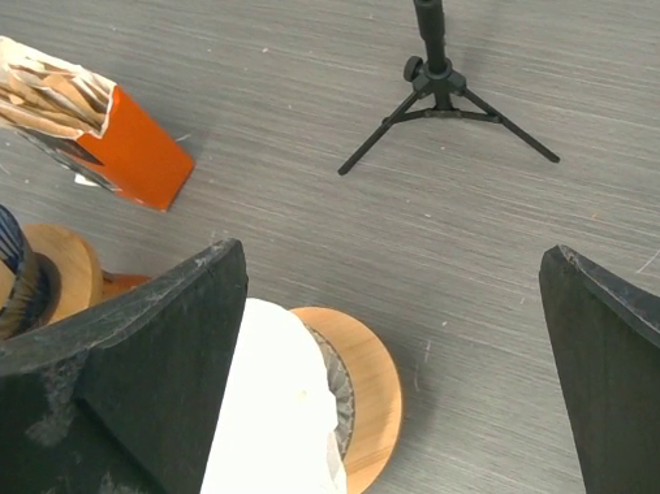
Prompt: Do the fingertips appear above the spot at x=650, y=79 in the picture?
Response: No.

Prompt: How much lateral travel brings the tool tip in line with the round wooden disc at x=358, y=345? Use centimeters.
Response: Close to 2.4cm left.

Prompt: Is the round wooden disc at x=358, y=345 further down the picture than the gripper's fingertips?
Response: Yes.

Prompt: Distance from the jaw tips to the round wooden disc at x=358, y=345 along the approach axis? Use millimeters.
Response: 68mm.

